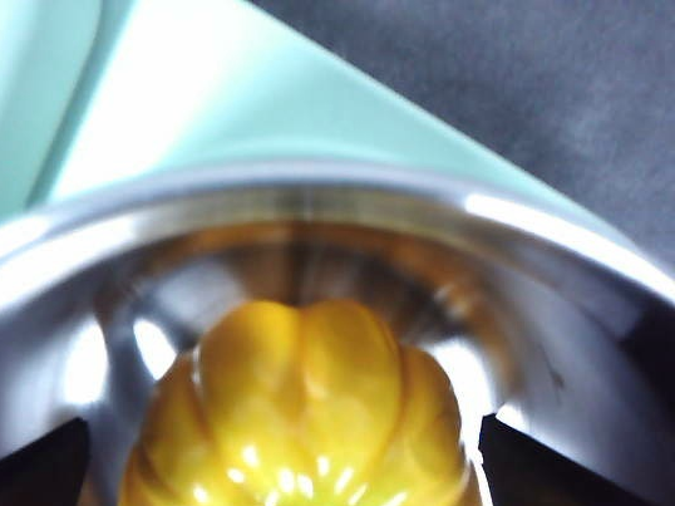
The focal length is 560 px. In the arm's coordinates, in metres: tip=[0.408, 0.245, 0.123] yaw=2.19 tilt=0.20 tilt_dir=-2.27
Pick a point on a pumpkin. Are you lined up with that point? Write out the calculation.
Pumpkin: at (305, 471)
Where the gripper would land: (288, 435)
Gap right in the picture ≈ 0.003 m
Gap up in the picture ≈ 0.004 m
Picture right, in the arm's axes = (cos(yaw), sin(yaw)) = (cos(2.19), sin(2.19)) = (-0.580, 0.814)
Picture up, in the arm's axes = (-sin(yaw), cos(yaw)) = (-0.814, -0.580)
Move = gap right × picture right + gap up × picture up = 0.003 × (-0.580, 0.814) + 0.004 × (-0.814, -0.580) = (-0.005, 0.000) m
New position = tip + move = (0.408, 0.245) + (-0.005, 0.000) = (0.403, 0.245) m
Length of the move = √((-0.005)² + 0.000²) = 0.005 m
Lined up (within 0.02 m)? 0.005 < 0.02, so yes
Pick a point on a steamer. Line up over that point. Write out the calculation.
Steamer: at (286, 240)
Where the gripper would land: (288, 435)
Gap right in the picture ≈ -0.003 m
Gap up in the picture ≈ 0.039 m
Picture right, in the arm's axes = (cos(yaw), sin(yaw)) = (cos(2.19), sin(2.19)) = (-0.580, 0.814)
Picture up, in the arm's axes = (-sin(yaw), cos(yaw)) = (-0.814, -0.580)
Move = gap right × picture right + gap up × picture up = -0.003 × (-0.580, 0.814) + 0.039 × (-0.814, -0.580) = (-0.030, -0.025) m
New position = tip + move = (0.408, 0.245) + (-0.030, -0.025) = (0.378, 0.220) m
Length of the move = √((-0.030)² + (-0.025)²) = 0.039 m
Lined up before the move (within 0.02 m)? 0.039 ≥ 0.02, so no
